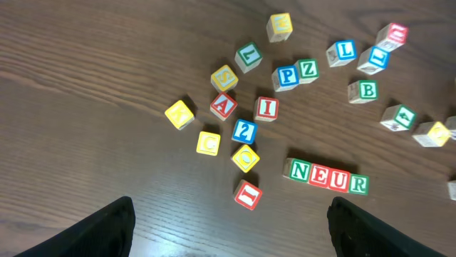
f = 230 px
If a gradient fades the image to black at its top edge, which of the blue-lettered cube at column 286, row 76 or the yellow block at column 244, row 158 would be dimmed more?
=> the blue-lettered cube
If this photo were flipped upside down, would the blue-lettered cube at column 286, row 76 appear below the yellow block at column 244, row 158?
=> yes
